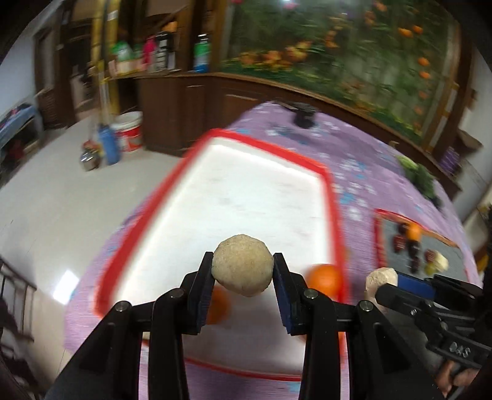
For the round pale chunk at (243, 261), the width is 3.7 centimetres.
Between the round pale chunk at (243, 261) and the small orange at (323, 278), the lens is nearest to the round pale chunk.
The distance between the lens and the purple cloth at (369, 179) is 35.3 centimetres.
